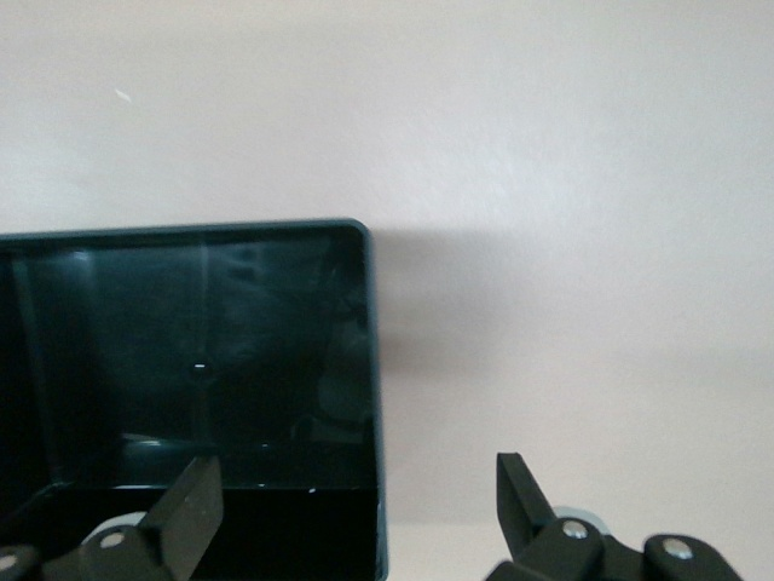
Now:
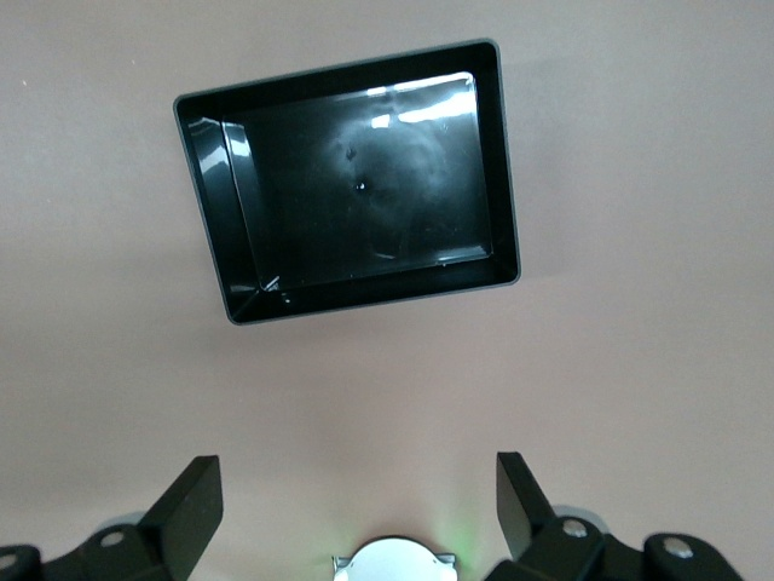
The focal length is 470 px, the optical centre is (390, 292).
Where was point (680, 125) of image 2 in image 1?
[657, 338]
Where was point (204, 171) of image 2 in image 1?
out of view
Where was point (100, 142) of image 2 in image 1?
out of view
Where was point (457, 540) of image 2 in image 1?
out of view
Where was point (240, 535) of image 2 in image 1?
out of view
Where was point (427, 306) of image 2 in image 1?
hidden
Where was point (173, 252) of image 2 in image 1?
out of view
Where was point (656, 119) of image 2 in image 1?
[623, 326]
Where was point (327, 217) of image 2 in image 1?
[150, 399]
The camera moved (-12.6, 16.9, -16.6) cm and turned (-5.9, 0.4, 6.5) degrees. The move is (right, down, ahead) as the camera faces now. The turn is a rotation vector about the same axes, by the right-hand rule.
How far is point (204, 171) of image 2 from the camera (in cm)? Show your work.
Match in image 1: out of view, so can't triangulate
Depth by eye ≈ 50.6 cm
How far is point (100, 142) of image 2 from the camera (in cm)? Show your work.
Match in image 1: out of view, so can't triangulate
Depth by eye ≈ 56.3 cm
